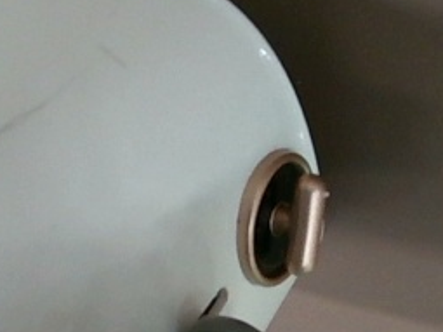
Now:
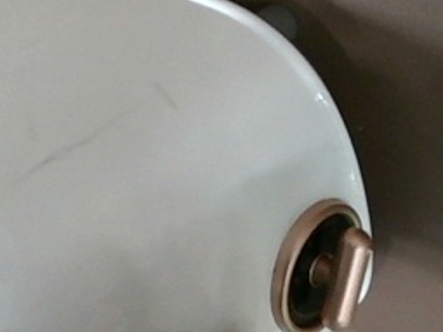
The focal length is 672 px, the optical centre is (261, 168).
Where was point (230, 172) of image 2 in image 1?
[188, 127]
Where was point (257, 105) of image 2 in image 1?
[205, 61]
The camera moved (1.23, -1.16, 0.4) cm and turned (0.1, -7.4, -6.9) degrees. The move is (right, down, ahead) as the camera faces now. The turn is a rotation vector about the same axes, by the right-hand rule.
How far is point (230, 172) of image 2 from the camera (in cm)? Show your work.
Match in image 1: (188, 127)
Lens distortion: small
With the camera's turn undone = (188, 127) rotated by (-0.1, 7.4, 6.9) degrees = (280, 125)
Parallax in x = 280 - 230 = 50 px
Pixels from centre = 280 - 261 = 19 px
Depth = (focal length * move right - pixels from centre * move ahead) / parallax = (672 * 1.23 - 19 * 0.4) / 50 = (826.56 - 7.6) / 50 = 818.96 / 50 = 16.4 cm
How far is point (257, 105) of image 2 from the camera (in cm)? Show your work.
Match in image 1: (205, 61)
Lens distortion: small
With the camera's turn undone = (205, 61) rotated by (-0.1, 7.4, 6.9) degrees = (305, 62)
Parallax in x = 305 - 257 = 48 px
Pixels from centre = 305 - 261 = 44 px
Depth = (focal length * move right - pixels from centre * move ahead) / parallax = (672 * 1.23 - 44 * 0.4) / 48 = (826.56 - 17.6) / 48 = 808.96 / 48 = 16.9 cm
